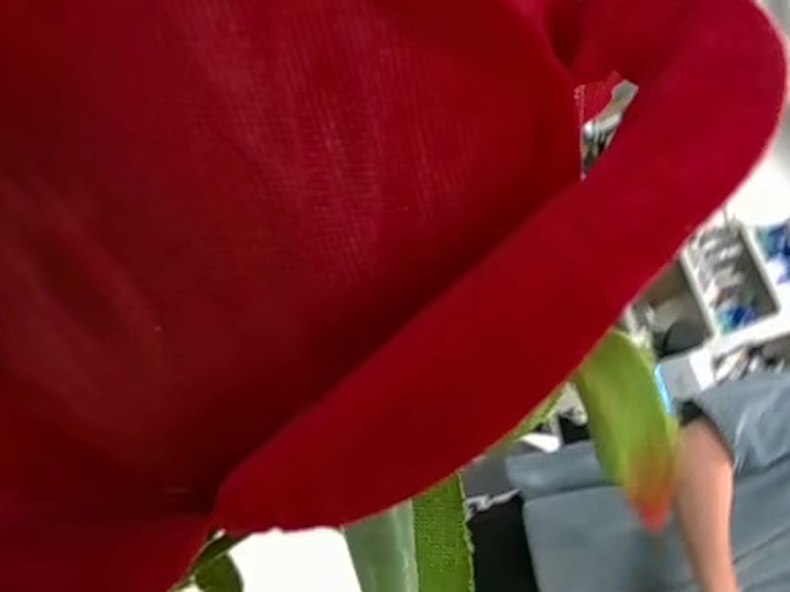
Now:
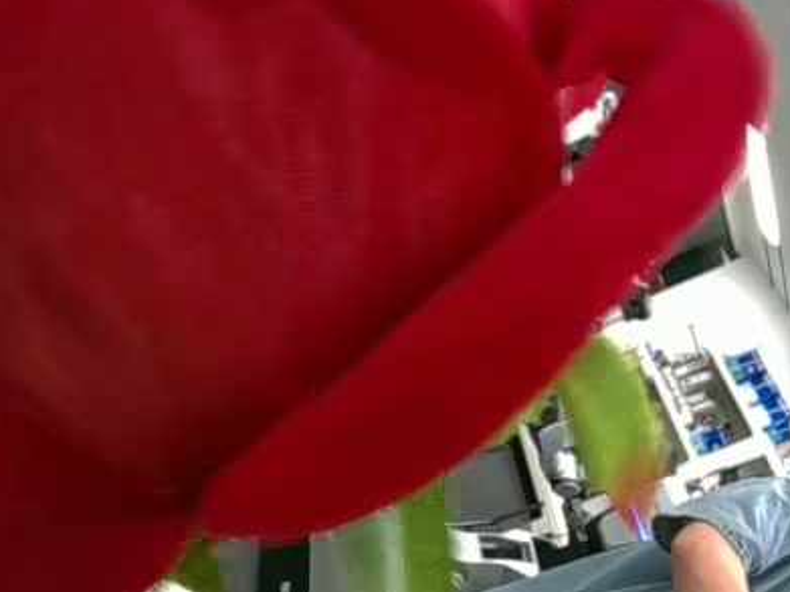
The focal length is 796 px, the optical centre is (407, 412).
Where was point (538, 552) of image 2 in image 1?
[561, 426]
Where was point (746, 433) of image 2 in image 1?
[774, 309]
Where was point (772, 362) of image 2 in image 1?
out of view
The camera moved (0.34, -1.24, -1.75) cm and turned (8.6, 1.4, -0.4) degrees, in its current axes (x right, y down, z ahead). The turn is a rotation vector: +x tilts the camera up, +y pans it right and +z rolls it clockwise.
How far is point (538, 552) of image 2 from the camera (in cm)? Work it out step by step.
Same point in image 1: (561, 426)
Lens distortion: small
Without the rotation = (561, 426) rotated by (-8.6, -1.4, 0.4) degrees = (542, 547)
Parallax in y = 547 - 552 = -5 px, too small to triangulate
Estimated depth ≈ 232.5 cm
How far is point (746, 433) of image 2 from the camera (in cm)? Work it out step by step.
Same point in image 1: (774, 309)
Lens distortion: small
Without the rotation = (774, 309) rotated by (-8.6, -1.4, 0.4) degrees = (748, 432)
Parallax in x = 748 - 746 = 2 px, too small to triangulate
Estimated depth ≈ 591.8 cm
